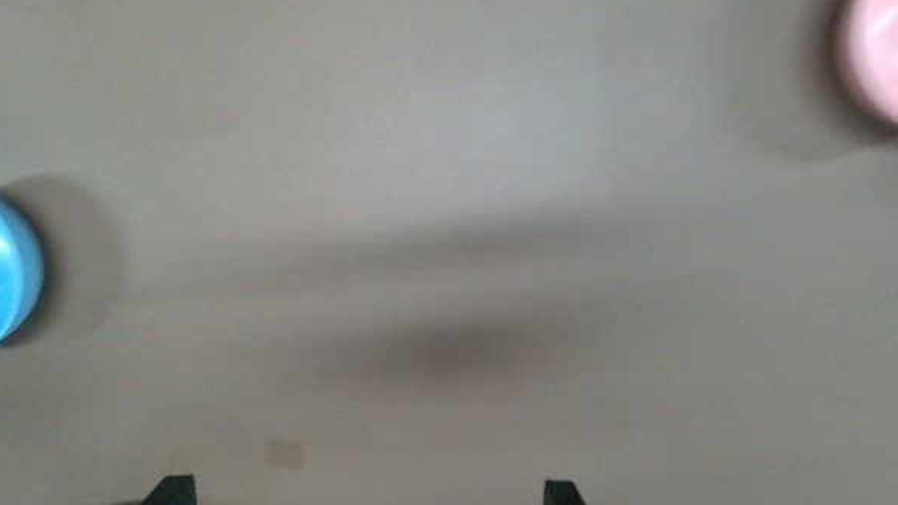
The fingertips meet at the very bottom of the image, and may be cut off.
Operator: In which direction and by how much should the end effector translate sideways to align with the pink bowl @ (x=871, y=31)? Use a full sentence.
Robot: The side offset from the fingertips to the pink bowl @ (x=871, y=31) works out to 11.9 in to the right.
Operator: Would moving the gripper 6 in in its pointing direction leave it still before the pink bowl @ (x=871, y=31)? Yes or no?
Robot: yes
